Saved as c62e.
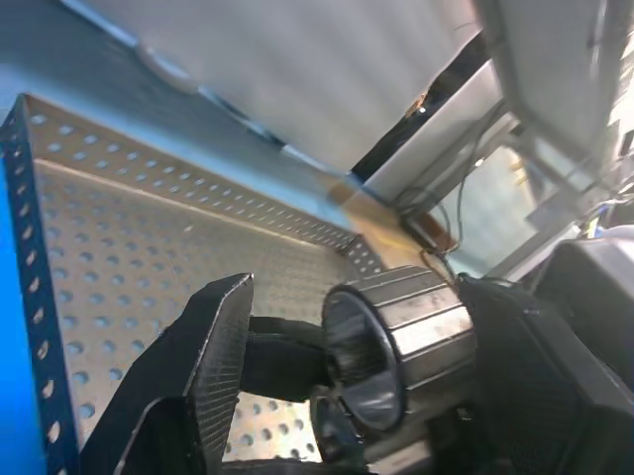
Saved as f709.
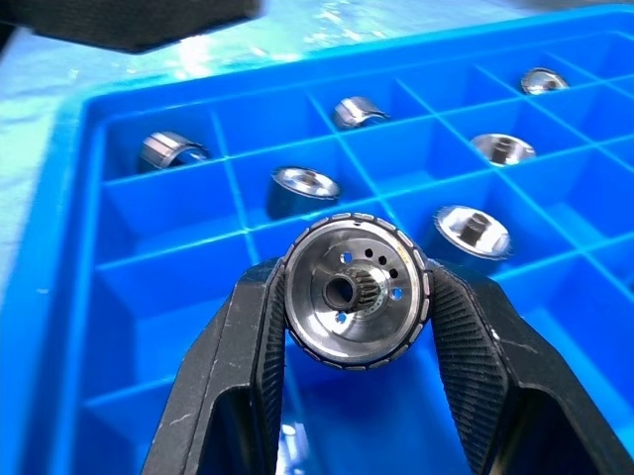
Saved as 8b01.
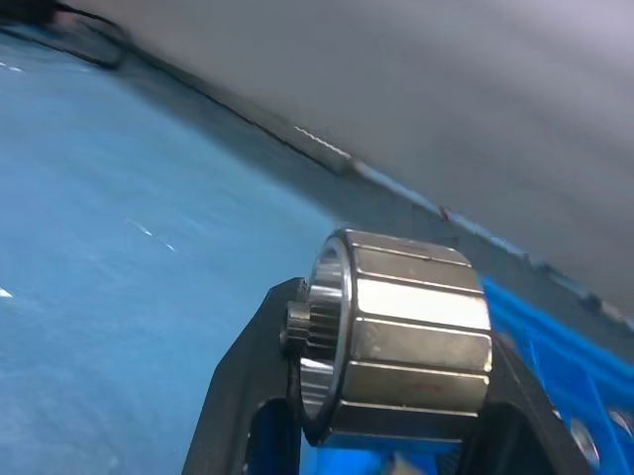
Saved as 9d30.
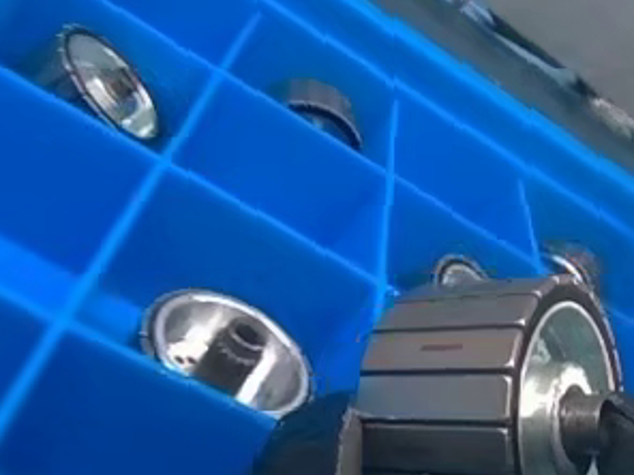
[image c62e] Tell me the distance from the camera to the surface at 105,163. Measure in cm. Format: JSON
{"answer_cm": 26.3}
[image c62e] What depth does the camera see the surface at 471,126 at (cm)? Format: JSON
{"answer_cm": 101.3}
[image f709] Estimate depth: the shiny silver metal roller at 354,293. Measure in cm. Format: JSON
{"answer_cm": 8.8}
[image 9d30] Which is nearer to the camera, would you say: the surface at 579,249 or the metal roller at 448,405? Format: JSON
{"answer": "metal roller at 448,405"}
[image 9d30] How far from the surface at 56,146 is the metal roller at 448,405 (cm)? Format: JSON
{"answer_cm": 10.5}
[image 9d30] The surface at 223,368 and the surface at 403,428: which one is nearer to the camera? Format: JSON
{"answer": "surface at 403,428"}
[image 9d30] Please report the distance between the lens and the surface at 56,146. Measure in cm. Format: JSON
{"answer_cm": 16.5}
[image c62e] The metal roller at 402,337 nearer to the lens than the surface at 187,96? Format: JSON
{"answer": true}
